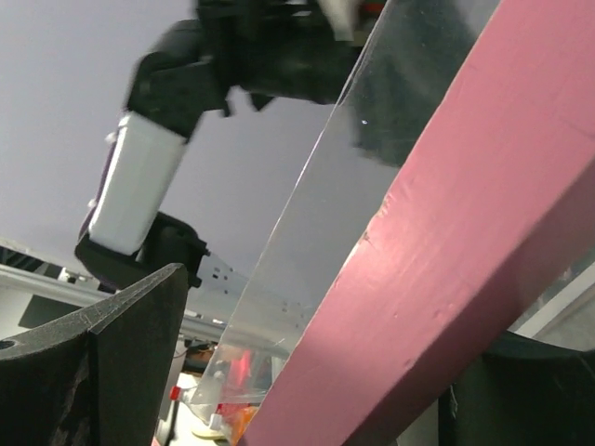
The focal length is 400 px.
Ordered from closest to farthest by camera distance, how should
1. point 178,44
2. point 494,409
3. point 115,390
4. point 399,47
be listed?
point 494,409, point 115,390, point 399,47, point 178,44

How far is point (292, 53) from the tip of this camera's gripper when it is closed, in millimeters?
173

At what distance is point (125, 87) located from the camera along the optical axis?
0.733m

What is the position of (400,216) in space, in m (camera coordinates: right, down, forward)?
(0.019, -0.001, 0.076)

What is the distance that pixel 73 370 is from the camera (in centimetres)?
7.2

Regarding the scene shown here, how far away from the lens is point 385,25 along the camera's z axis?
0.201m

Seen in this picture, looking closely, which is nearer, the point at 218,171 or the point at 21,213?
the point at 218,171

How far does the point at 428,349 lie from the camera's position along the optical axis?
0.230 feet

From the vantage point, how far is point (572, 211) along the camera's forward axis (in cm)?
5.7

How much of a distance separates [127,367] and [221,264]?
41.6 cm

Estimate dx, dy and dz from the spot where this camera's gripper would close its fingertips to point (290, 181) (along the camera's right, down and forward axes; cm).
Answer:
(-0.7, -9.9, 64.1)

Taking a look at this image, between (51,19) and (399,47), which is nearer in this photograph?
(399,47)

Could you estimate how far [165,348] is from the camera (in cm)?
12.3

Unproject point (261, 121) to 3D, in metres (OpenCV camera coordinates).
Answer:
(-0.066, -0.187, 0.741)

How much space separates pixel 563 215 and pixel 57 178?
36.60 inches

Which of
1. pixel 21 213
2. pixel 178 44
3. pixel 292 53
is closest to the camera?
pixel 292 53

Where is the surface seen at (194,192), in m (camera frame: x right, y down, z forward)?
(-0.205, -0.060, 0.802)

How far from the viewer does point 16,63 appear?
2.361 feet

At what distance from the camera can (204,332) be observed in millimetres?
932

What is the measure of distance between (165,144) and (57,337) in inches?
10.81

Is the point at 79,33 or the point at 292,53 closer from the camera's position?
the point at 292,53

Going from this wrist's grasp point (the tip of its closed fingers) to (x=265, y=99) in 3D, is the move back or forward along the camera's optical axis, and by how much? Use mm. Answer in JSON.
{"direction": "forward", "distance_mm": 174}

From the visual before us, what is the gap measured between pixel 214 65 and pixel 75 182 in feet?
2.196

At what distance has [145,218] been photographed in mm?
398

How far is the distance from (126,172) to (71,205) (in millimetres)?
581

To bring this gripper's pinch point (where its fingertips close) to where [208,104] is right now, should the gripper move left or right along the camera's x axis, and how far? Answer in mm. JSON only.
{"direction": "left", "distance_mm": 59}

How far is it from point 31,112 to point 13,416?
0.876 metres
